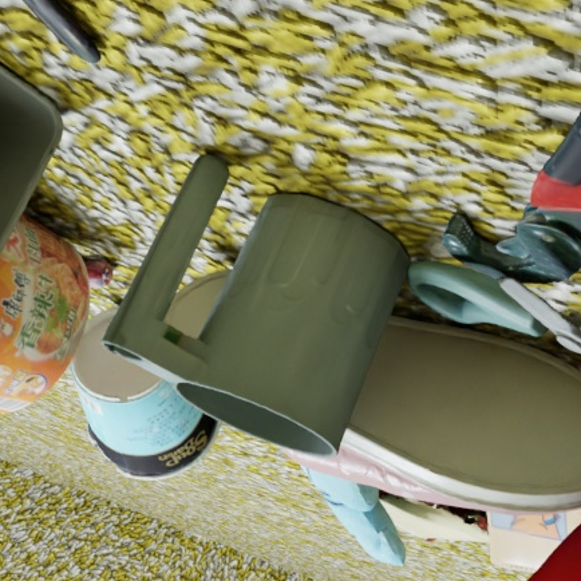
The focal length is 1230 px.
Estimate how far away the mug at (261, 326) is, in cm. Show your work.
Edges: (144, 260), (376, 352)
Physical span ~ 11.7 cm
Apparent span = sqrt((376 - 144)**2 + (352 - 260)**2) = 250 px
Distance = focal length * physical span / apparent span = 1230 * 11.7 / 250 = 57.6 cm
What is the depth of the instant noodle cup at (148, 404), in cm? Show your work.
Edges: (83, 331), (200, 457)
Physical span ~ 13.1 cm
Apparent span = sqrt((200 - 83)**2 + (457 - 331)**2) = 172 px
Distance = focal length * physical span / apparent span = 1230 * 13.1 / 172 = 93.7 cm
